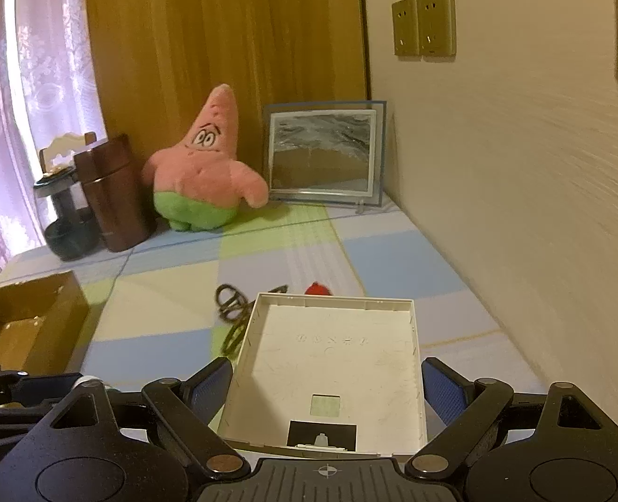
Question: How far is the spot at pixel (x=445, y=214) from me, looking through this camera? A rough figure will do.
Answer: Roughly 42 cm.

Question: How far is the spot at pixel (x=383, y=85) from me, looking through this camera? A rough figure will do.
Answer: Roughly 54 cm.

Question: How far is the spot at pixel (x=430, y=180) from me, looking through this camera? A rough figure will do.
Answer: Roughly 45 cm.

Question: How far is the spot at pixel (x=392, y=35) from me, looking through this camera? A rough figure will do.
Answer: Roughly 46 cm.

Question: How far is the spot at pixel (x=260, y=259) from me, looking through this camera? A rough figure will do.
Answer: Roughly 48 cm.

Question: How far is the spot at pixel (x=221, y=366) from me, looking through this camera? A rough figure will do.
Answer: Roughly 12 cm.

